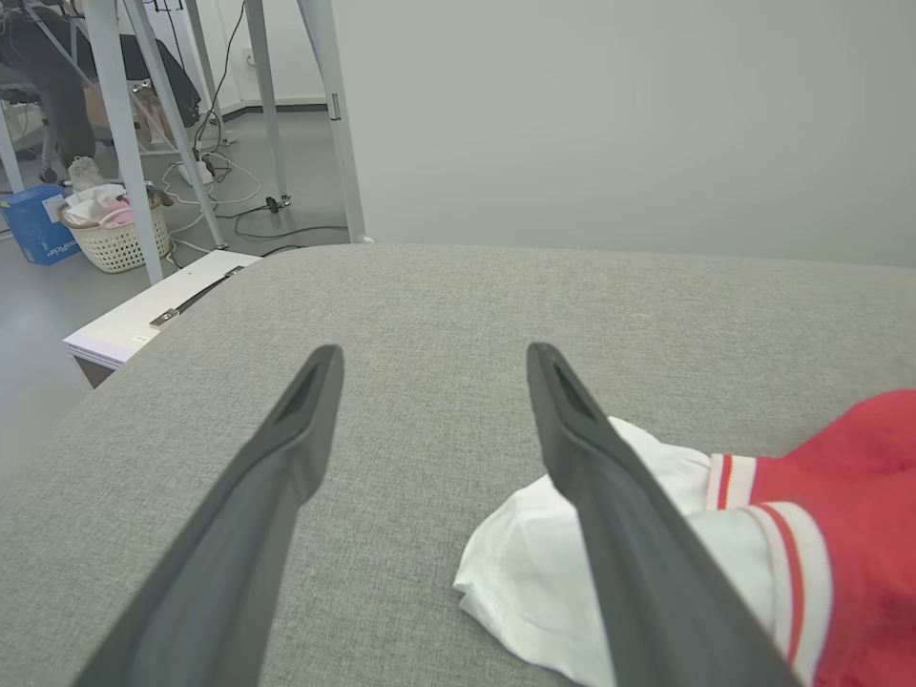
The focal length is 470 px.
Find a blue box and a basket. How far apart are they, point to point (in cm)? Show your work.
Blue box: at (31, 206), depth ≈ 128.8 cm
Basket: at (108, 244), depth ≈ 122.2 cm
Gap in the image plane ≈ 29.9 cm
Depth gap = 128.8 - 122.2 = 6.6 cm
Total distance = √(gap in the image plane² + depth gap²) = √(29.9² + 6.6²) = 30.6 cm
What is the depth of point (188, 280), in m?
0.851
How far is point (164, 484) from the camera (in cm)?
24.0
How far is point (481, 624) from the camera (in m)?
0.173
